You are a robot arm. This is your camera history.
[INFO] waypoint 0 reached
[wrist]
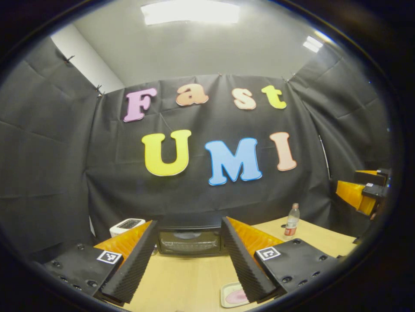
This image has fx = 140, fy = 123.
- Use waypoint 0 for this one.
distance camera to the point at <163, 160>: 916 mm
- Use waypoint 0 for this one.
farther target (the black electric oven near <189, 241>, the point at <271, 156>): the point at <271, 156>
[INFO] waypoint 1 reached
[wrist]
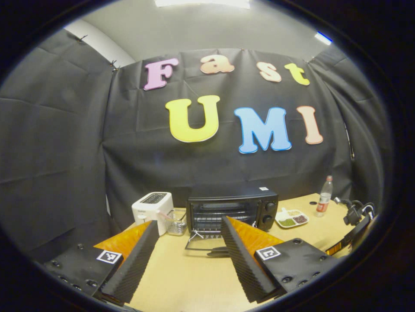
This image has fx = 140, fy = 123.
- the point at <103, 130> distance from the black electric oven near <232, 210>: 1101 mm
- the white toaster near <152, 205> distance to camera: 496 mm
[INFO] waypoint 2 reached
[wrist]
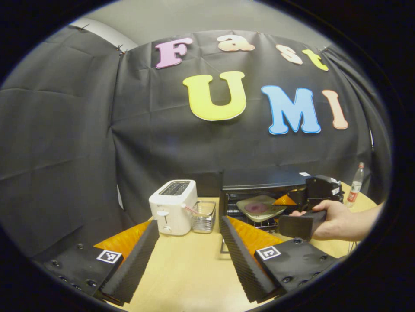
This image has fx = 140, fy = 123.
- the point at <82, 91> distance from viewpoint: 474 mm
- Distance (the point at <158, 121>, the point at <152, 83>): 328 mm
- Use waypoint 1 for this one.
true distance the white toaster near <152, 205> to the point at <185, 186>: 356 mm
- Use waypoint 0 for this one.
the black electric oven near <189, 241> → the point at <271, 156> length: 834 mm
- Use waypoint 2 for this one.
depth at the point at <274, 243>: 78 mm
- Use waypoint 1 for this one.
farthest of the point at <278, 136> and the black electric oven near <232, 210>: the point at <278, 136>
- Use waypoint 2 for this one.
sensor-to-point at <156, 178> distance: 802 mm
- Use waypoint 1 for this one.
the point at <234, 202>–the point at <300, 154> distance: 679 mm
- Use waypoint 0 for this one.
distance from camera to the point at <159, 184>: 870 mm
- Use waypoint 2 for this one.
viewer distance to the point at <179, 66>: 724 mm
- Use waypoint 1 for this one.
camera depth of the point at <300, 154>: 812 mm
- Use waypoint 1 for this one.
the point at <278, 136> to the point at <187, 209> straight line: 753 mm
